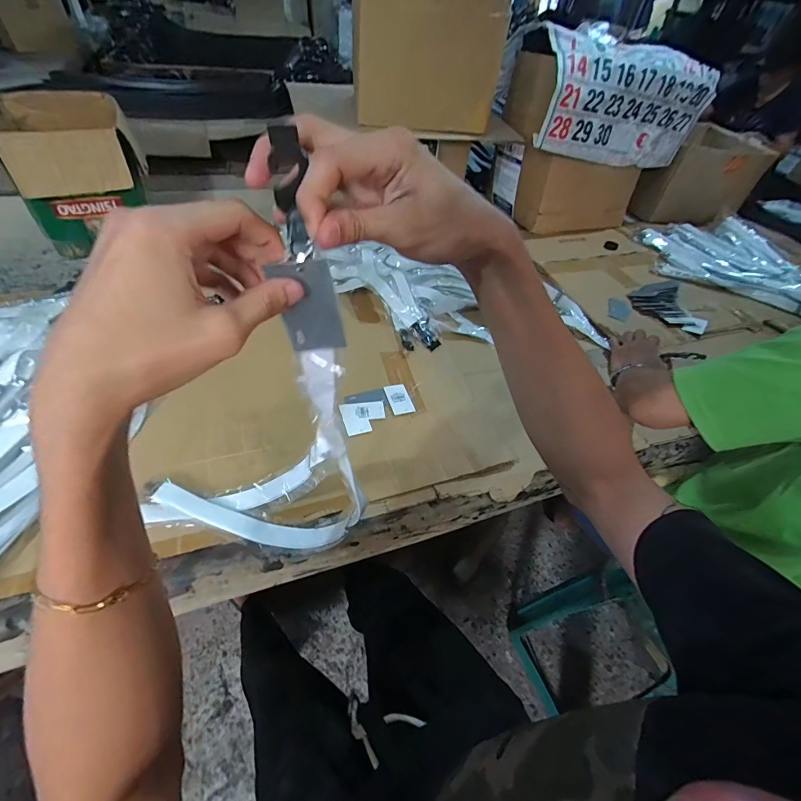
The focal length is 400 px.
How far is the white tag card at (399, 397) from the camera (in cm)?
70.4
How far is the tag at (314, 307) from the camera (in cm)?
25.1
